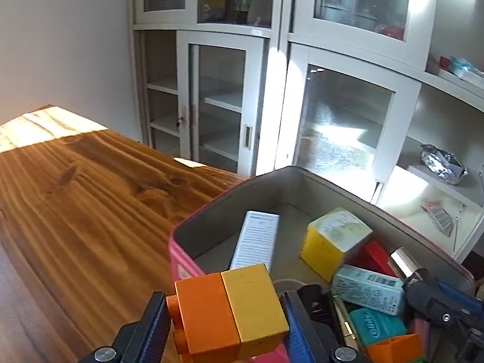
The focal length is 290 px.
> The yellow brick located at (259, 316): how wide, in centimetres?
A gripper closing on the yellow brick located at (259, 316) needs an opening of about 2 centimetres.
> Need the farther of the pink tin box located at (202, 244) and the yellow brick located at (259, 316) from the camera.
In this photo, of the pink tin box located at (202, 244) and the yellow brick located at (259, 316), the more distant one is the pink tin box.
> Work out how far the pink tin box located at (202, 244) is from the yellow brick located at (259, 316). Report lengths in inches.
The actual distance between the pink tin box located at (202, 244) and the yellow brick located at (259, 316) is close to 7 inches.
